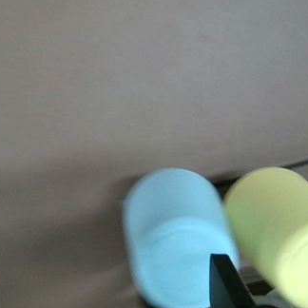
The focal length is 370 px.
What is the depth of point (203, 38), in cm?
36.2
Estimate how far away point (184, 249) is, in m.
0.215
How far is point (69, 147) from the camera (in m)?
0.363
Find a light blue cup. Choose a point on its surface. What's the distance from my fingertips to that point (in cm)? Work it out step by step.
Where the fingertips would meet: at (102, 262), depth ≈ 16.4 cm
Light blue cup: at (176, 236), depth ≈ 21.5 cm
Forward = object depth − fingertip depth = 21.5 − 16.4 = 5.1 cm
Right of the fingertips ≈ 4.0 cm
Down from the fingertips ≈ 0.4 cm
Total distance = √(forward² + right² + down²) = √(5.1² + 4.0² + 0.4²) = 6.5 cm
